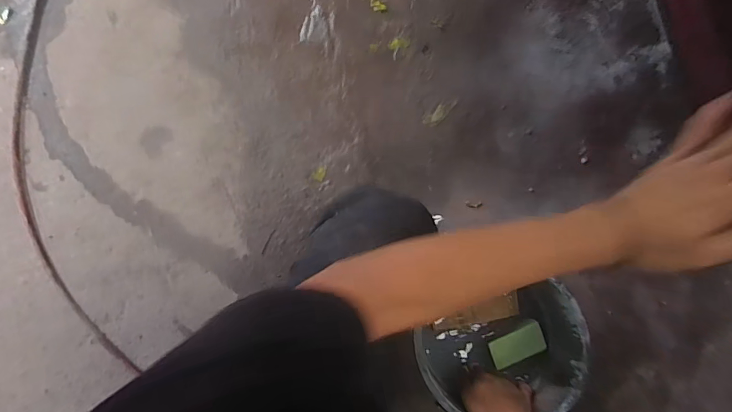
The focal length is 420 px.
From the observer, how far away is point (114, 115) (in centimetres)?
89.1

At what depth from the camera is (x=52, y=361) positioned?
821mm

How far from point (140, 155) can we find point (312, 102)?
374 millimetres

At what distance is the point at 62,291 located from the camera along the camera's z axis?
0.839 metres

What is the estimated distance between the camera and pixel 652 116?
0.962 meters

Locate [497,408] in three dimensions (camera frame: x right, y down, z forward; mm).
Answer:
(190, 293, 609)

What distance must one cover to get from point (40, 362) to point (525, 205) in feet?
3.355

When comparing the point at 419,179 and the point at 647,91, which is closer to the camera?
the point at 419,179

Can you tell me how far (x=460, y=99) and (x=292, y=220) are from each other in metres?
0.446

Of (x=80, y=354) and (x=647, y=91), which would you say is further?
(x=647, y=91)

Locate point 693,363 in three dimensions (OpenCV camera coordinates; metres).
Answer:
(0.714, 0.343, 0.920)

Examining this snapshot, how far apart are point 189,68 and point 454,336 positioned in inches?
30.40

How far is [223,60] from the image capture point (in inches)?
36.35

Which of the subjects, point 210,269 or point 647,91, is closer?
point 210,269

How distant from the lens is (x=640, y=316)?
926 millimetres

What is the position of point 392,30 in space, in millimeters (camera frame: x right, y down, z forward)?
(59, -397, 952)

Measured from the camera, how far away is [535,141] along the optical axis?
0.946 metres

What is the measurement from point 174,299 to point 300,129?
0.432 metres

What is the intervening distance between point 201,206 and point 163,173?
108 mm

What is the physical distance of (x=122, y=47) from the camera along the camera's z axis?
0.918m

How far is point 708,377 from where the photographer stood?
92.1 cm
